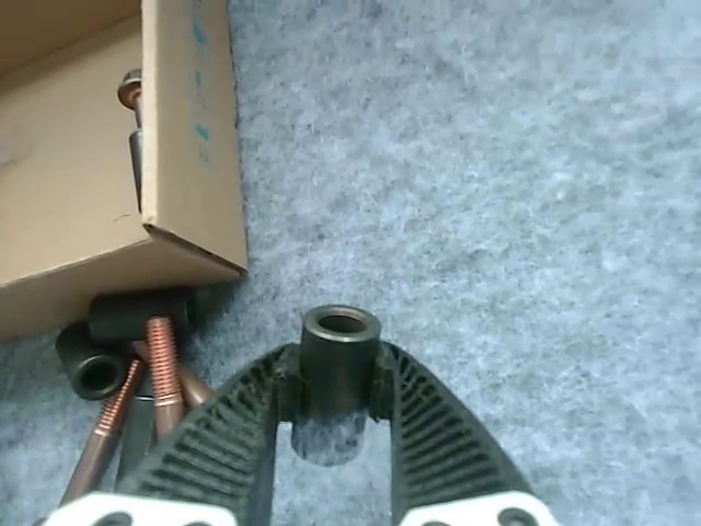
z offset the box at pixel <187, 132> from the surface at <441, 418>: 0.071 m
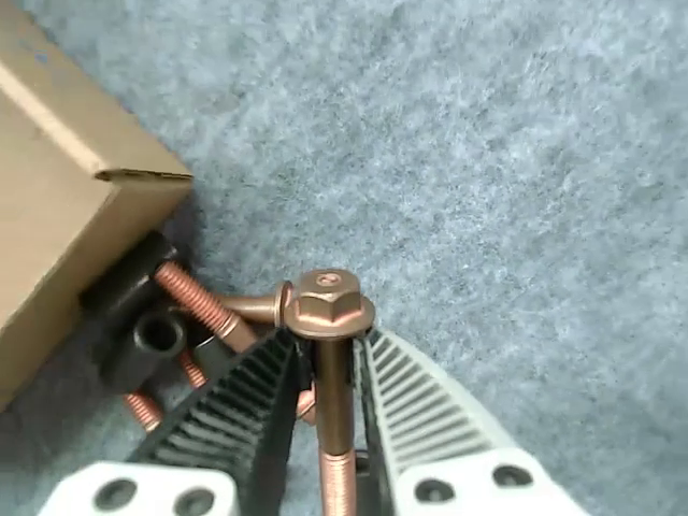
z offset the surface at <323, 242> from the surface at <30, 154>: 0.033 m
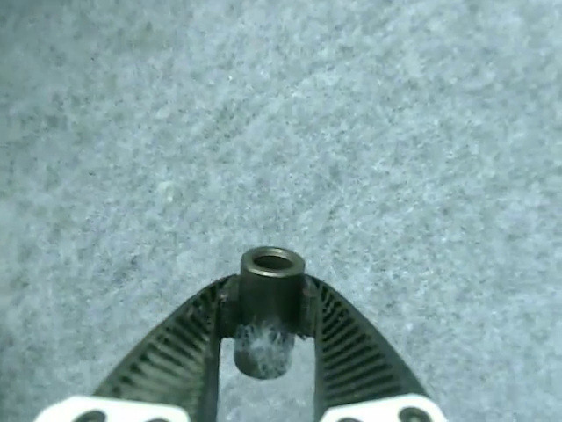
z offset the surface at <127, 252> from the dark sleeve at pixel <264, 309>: 0.061 m
